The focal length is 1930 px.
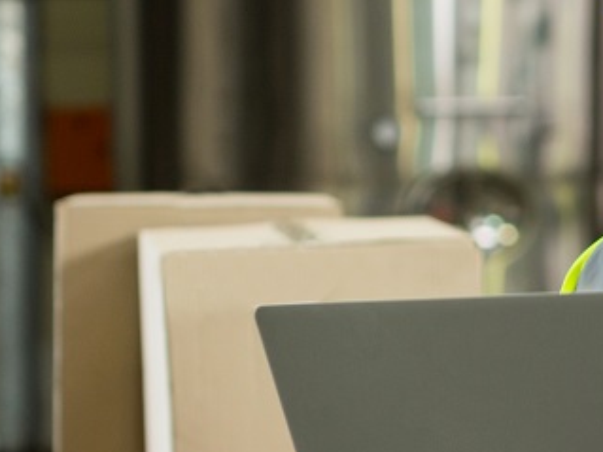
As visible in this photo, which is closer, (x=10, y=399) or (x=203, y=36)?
(x=203, y=36)

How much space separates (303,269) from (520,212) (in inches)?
141

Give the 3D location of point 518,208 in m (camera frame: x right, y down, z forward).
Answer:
(0.76, -0.06, 6.73)

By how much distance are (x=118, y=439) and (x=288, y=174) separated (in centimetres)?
339

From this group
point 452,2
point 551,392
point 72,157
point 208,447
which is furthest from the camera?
point 72,157

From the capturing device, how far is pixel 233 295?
10.5 ft

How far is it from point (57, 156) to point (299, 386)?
7366 mm

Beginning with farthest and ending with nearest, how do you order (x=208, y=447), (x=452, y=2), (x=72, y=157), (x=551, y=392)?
1. (x=72, y=157)
2. (x=452, y=2)
3. (x=208, y=447)
4. (x=551, y=392)

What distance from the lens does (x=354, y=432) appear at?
160 cm

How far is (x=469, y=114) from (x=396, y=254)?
3511 mm

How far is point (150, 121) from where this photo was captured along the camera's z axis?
757 cm

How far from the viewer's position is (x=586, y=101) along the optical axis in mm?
6821

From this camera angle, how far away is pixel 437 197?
22.1 feet

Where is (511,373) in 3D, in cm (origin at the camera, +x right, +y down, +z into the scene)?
(17, 12, 153)

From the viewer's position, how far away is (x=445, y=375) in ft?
5.08

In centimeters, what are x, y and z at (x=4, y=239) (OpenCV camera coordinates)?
(-135, 6, 889)

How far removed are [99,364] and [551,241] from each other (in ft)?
11.1

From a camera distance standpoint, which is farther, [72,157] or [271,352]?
[72,157]

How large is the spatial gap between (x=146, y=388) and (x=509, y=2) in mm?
3612

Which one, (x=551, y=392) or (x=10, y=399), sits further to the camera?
(x=10, y=399)

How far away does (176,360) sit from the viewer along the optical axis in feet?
10.4

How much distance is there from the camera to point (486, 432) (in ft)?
5.10

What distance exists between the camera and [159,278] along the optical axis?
3.20 meters
